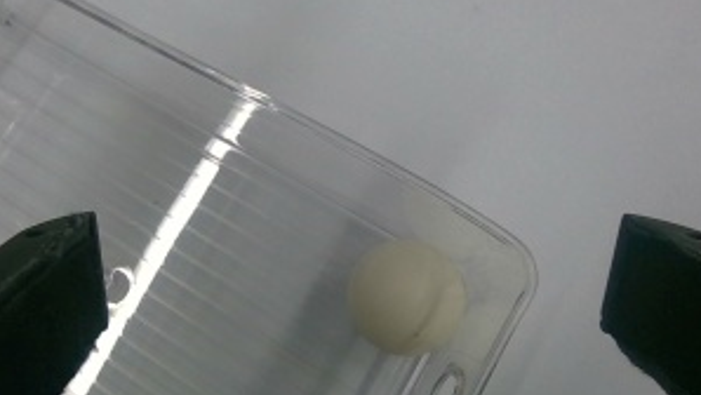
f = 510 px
breadth of the ball: 3.8 centimetres
distant one of the ball, the tray: the tray
